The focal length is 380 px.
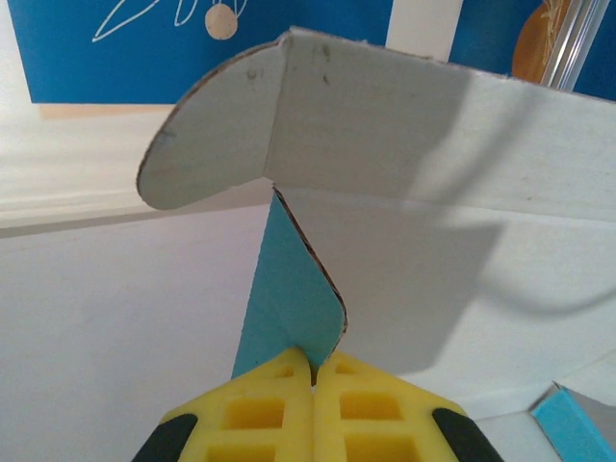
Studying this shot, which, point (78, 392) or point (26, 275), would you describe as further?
point (26, 275)

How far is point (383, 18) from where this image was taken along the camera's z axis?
0.496 meters

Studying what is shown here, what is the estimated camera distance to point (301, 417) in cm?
6.2

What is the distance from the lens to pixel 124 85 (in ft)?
1.300

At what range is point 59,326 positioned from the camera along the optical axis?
0.287m

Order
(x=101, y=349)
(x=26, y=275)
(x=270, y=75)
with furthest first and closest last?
(x=26, y=275), (x=101, y=349), (x=270, y=75)

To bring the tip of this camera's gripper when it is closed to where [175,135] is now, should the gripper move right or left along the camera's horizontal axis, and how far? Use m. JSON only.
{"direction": "left", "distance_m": 0.025}

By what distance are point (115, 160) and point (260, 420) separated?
0.427 m

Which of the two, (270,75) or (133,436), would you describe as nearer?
(270,75)

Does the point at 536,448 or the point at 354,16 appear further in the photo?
the point at 354,16

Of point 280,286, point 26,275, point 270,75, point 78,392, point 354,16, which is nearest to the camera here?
point 270,75

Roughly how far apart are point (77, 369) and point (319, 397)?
0.255 m

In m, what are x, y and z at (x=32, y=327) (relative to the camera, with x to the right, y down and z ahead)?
(-0.209, 0.074, 0.283)

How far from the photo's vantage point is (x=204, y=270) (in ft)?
1.211

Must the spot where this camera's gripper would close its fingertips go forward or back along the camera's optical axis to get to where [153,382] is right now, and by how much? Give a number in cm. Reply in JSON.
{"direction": "forward", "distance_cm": 16.0}

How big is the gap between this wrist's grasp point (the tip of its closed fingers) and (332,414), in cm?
3.1

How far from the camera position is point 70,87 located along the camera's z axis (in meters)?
0.375

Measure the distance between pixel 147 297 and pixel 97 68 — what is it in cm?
24.0

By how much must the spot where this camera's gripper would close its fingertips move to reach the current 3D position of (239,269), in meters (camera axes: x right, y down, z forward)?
(-0.071, 0.004, 0.285)

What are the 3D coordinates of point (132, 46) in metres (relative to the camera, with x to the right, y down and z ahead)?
(-0.180, -0.188, 0.384)

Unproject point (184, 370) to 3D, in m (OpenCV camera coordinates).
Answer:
(-0.087, 0.098, 0.264)

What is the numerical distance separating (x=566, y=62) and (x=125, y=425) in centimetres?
84.5

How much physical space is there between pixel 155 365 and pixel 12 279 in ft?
0.562

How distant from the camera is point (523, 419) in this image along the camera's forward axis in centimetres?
24.8

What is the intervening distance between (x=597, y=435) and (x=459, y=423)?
0.234 metres

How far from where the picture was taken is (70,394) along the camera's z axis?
0.784ft

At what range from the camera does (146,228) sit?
0.426m
